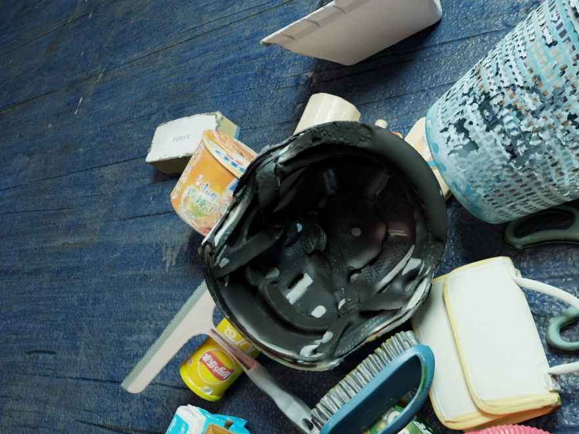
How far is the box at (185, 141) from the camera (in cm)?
105.4
